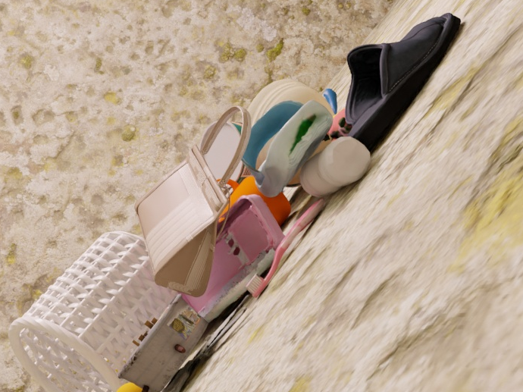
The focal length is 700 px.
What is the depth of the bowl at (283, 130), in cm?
95.7
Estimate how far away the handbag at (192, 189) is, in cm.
80.3
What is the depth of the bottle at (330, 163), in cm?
71.4
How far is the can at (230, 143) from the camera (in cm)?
103.7
